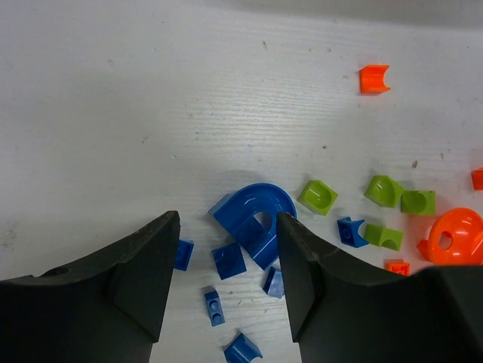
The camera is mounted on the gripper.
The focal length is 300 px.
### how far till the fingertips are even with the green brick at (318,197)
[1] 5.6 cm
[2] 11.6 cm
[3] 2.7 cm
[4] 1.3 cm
3

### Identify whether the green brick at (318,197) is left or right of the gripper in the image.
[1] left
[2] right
2

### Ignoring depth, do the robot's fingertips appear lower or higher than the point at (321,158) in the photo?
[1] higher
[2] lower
2

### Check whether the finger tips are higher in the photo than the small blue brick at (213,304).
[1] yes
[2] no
1

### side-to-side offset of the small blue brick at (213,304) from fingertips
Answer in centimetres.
1.1 cm left.

